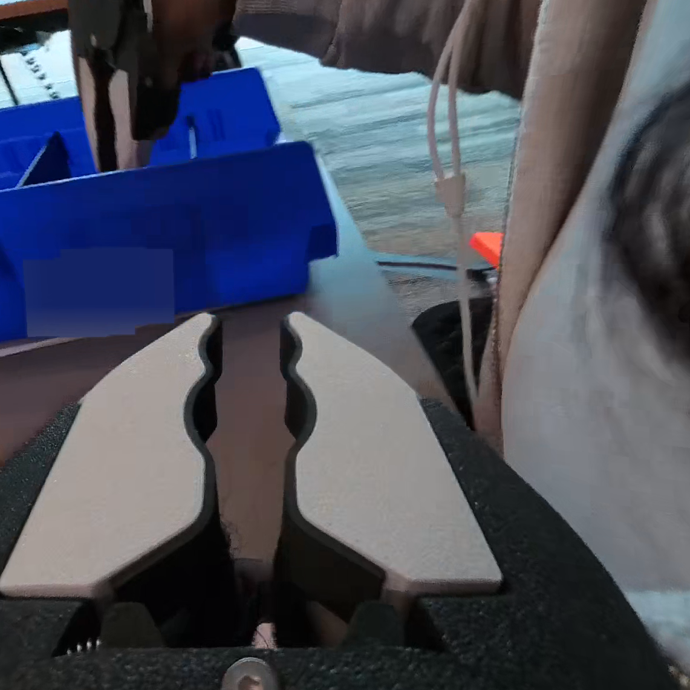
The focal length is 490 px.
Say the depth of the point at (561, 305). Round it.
21 centimeters

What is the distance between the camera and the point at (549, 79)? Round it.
22 centimeters

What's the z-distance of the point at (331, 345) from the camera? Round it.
11 centimeters

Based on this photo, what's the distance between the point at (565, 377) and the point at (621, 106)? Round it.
10 centimeters

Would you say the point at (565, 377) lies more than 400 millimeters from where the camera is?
no

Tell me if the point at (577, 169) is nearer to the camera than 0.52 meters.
yes

